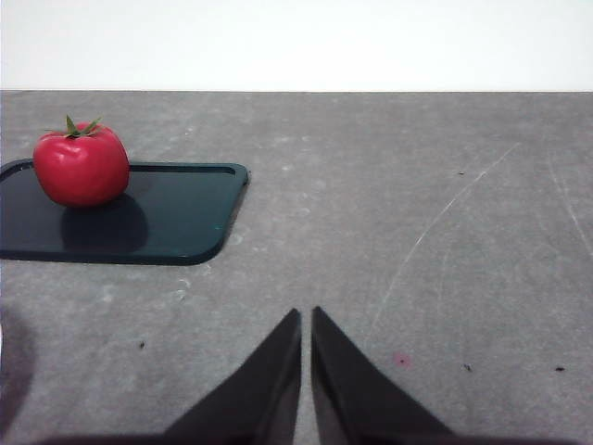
Query: Report the depth value at the point at (146, 216).
A: 20 centimeters B: 38 centimeters
Result: B
Query: Is distance camera to the point at (354, 50) smaller than 110 centimeters?
A: Yes B: No
Result: A
Query: From this vantage point, how far off is the tray at (177, 218)?
A: 37 centimeters B: 330 centimeters C: 77 centimeters D: 159 centimeters
Result: A
Query: Does the point at (418, 327) appear deeper in the image than the point at (467, 247)?
A: Yes B: No
Result: B
Query: How far does the point at (260, 202) lie from the point of view of this shot?
A: 26 centimeters B: 40 centimeters
Result: B
